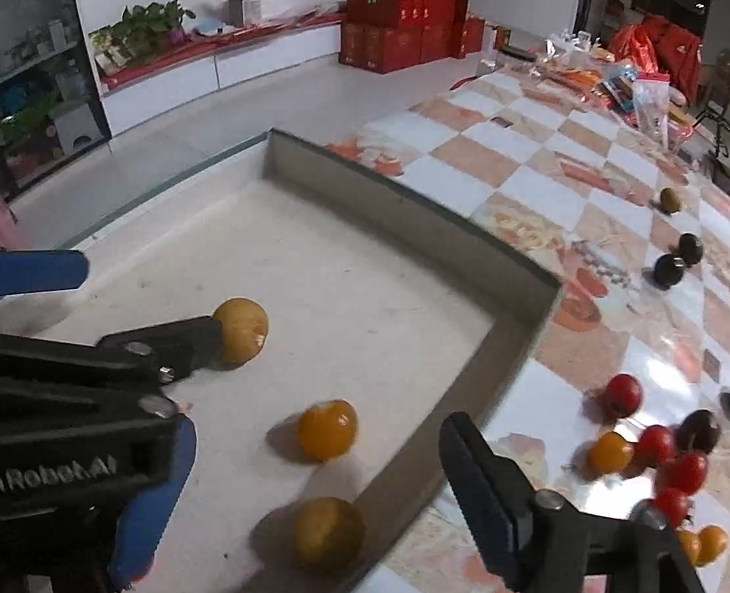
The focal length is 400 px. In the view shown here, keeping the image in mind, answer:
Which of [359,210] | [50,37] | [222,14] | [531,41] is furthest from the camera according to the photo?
[531,41]

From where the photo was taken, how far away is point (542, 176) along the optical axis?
0.316 meters

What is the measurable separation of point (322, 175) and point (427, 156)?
107 millimetres

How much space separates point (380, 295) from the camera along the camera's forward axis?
0.671 feet

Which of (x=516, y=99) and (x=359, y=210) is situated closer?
(x=359, y=210)

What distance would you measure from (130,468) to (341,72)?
2.242 meters

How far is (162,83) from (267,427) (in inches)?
67.50

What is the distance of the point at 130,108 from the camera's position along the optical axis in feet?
4.258

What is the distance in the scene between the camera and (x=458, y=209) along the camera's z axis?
0.876 feet

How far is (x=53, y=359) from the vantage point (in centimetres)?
6.7

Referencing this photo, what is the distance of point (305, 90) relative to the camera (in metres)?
1.717

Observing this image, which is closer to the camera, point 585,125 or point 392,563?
point 392,563

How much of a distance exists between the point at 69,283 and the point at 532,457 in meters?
0.225

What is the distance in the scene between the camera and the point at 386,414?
0.530 feet

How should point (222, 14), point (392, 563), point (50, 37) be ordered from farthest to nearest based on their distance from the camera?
point (222, 14), point (50, 37), point (392, 563)

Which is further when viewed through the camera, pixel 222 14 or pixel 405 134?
pixel 222 14

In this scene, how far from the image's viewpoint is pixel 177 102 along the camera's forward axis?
4.808ft

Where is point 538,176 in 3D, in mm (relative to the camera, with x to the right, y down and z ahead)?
(151, -103, 314)

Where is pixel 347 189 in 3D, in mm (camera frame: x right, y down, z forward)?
(-10, -66, 241)

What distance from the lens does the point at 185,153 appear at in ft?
4.261

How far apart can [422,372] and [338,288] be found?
61 millimetres

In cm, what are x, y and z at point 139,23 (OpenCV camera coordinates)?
(-90.4, -119.2, 121.6)

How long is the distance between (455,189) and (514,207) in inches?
1.80
